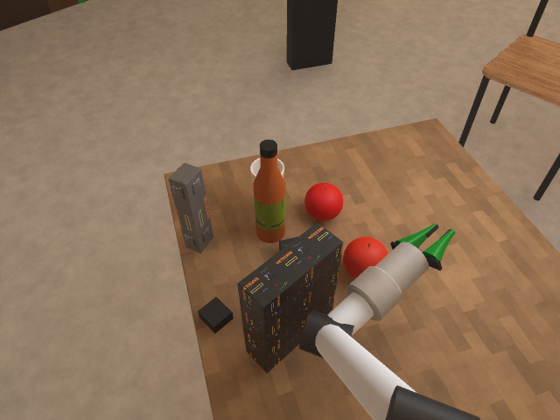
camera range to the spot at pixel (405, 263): 0.640 meters
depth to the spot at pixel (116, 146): 2.157 meters
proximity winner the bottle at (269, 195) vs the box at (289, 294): The box
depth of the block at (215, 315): 0.775 meters
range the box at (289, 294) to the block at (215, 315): 0.217 meters
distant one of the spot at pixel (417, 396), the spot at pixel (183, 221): The spot at pixel (183, 221)
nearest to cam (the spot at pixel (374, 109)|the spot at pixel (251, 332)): The spot at pixel (251, 332)
